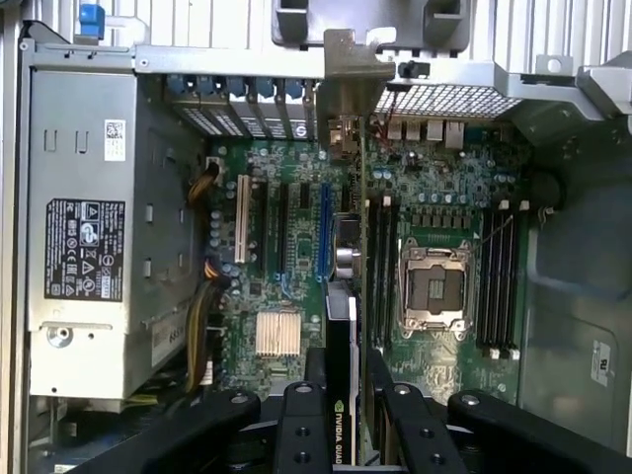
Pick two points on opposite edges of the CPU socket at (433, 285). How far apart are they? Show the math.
Actual size ≈ 8.2 cm
Edge pixels: (432, 329), (435, 248)
Size in the image = sqrt((435 - 432)^2 + (329 - 248)^2) = 81 px
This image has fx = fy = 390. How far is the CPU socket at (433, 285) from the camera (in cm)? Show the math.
Distance = focal length * actual size / size in the image = 390 * 8.2 / 81 = 39.5 cm
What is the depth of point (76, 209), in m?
0.247
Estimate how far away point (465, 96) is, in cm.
29.9
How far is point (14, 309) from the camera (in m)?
0.250
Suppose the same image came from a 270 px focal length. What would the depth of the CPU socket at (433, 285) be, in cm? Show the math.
Distance = focal length * actual size / size in the image = 270 * 8.2 / 81 = 27.3 cm
